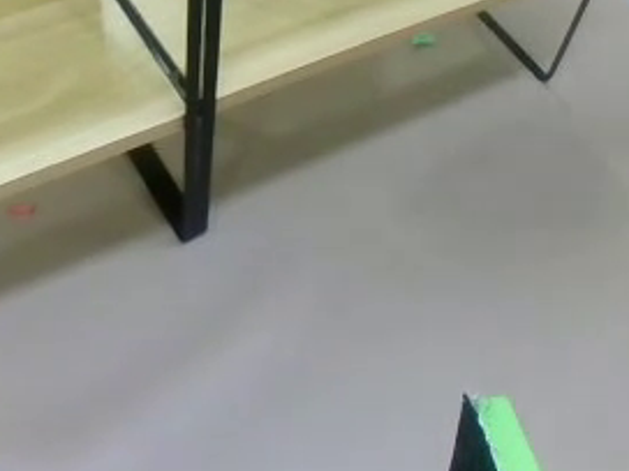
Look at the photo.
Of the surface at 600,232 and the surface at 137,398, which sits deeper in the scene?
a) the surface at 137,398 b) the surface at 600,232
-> b) the surface at 600,232
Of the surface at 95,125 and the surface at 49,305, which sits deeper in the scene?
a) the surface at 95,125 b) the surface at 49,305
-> b) the surface at 49,305
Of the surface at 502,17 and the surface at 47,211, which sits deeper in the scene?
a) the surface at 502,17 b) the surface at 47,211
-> a) the surface at 502,17
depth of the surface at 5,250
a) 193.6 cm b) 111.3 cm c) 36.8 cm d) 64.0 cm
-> d) 64.0 cm
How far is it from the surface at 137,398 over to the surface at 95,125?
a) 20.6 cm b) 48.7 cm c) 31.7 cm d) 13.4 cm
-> a) 20.6 cm
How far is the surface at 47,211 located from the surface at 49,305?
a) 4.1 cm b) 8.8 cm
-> b) 8.8 cm
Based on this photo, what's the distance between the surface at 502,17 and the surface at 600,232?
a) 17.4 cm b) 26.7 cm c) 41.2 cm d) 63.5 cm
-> b) 26.7 cm
